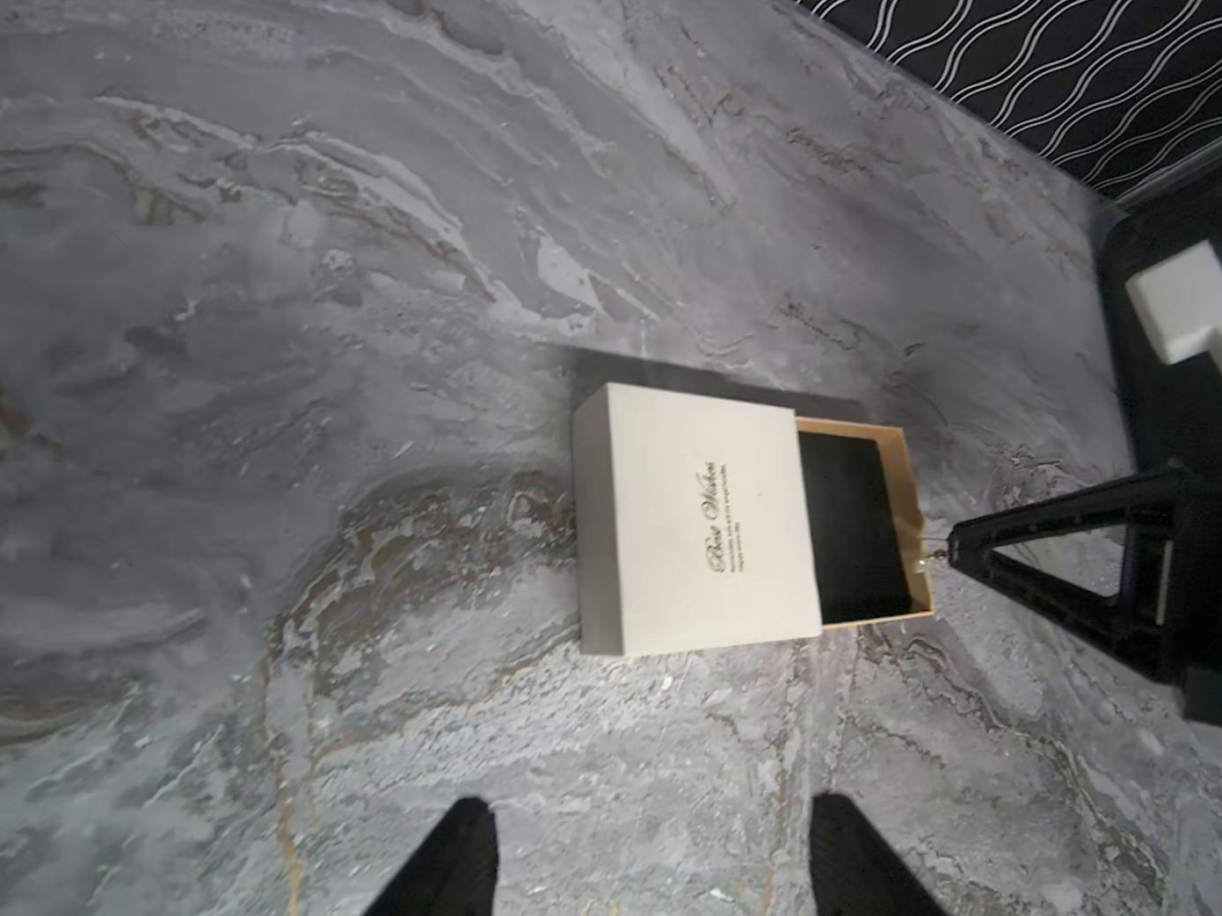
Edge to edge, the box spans 9.0 centimetres.
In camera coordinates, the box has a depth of 23.4 centimetres.
